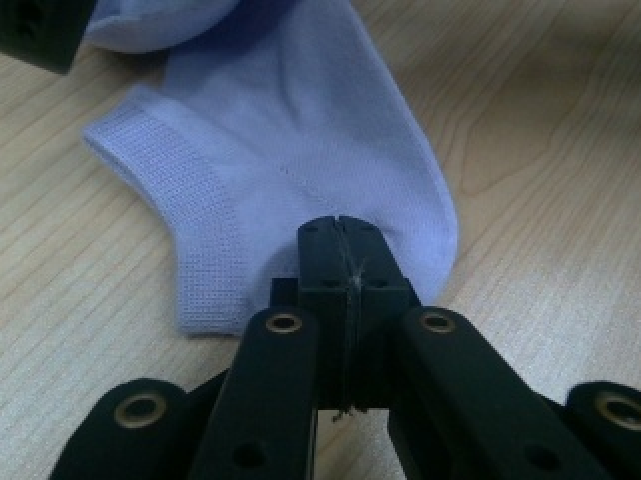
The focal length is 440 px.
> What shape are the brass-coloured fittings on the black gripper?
Round rings
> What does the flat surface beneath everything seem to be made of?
It seems to be made of light wood or a wood-look material.
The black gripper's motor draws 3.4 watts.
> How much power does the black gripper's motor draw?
The black gripper's motor draws 3.4 watts.
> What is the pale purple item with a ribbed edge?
It is a sock.
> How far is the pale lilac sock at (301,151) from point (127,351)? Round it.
7 centimetres.
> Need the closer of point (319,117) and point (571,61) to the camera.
Point (319,117).
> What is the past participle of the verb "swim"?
Swum
